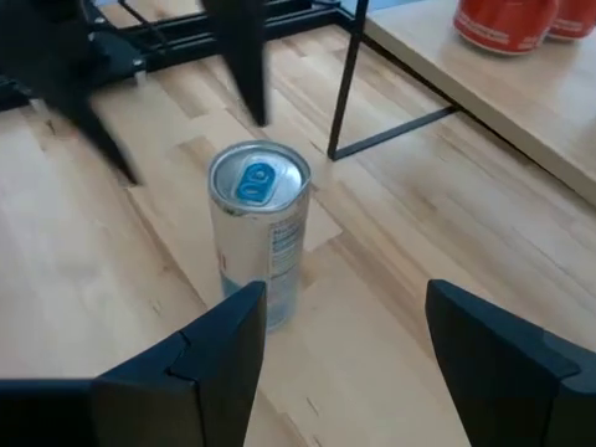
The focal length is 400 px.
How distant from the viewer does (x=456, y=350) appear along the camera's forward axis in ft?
0.289

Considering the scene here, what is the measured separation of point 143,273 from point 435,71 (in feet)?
0.846

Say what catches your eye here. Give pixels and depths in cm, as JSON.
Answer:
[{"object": "can", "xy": [260, 230], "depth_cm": 19.6}]

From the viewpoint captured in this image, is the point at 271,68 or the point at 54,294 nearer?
the point at 54,294

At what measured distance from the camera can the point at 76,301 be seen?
0.971ft

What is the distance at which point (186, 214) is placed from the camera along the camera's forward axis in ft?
1.163

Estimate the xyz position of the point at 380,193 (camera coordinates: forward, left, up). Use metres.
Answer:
(0.394, -0.081, 0.030)

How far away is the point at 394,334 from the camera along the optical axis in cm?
30.2

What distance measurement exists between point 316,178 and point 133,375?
0.347 metres

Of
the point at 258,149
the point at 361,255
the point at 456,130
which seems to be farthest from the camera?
the point at 456,130

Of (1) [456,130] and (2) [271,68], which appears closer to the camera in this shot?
(1) [456,130]

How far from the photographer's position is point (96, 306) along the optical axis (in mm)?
295

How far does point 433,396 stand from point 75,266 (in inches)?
11.06

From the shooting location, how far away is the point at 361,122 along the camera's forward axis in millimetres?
462

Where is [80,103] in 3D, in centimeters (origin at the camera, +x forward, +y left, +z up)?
(15.1, 8.0, 4.4)

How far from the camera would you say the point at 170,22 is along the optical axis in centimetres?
52.2

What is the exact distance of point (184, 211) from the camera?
35.6cm

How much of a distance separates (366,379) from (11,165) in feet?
1.168
